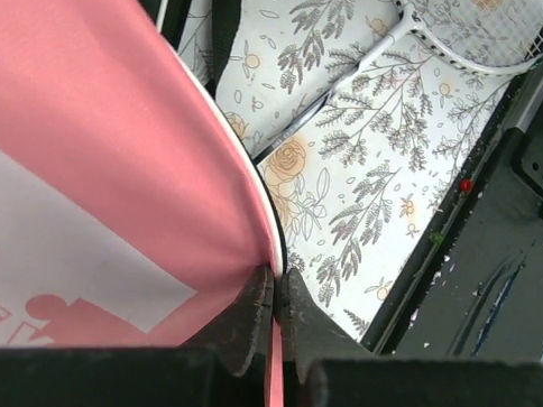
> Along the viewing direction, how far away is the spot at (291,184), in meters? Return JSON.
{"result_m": 0.286}
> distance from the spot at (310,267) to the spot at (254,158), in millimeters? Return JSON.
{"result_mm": 79}
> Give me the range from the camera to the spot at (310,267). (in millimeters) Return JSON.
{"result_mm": 286}
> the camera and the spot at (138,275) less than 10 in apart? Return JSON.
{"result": true}
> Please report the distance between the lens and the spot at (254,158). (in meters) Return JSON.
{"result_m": 0.279}
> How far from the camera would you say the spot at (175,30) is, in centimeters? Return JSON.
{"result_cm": 26.1}
